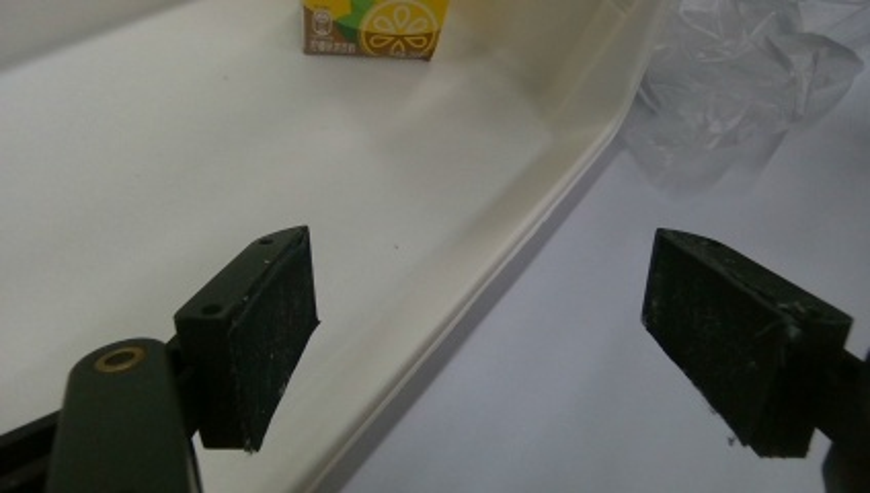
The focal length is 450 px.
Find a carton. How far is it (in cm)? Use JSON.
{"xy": [364, 27], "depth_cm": 20.5}
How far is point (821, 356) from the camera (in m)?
0.064
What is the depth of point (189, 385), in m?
0.064
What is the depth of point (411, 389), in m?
0.147
